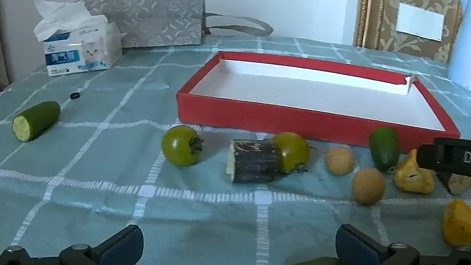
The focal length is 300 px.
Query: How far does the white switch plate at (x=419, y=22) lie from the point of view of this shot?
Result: ~72.1 centimeters
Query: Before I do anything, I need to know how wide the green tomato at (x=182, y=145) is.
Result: ~3.5 centimeters
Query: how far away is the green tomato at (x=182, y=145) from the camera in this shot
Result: ~24.2 centimeters
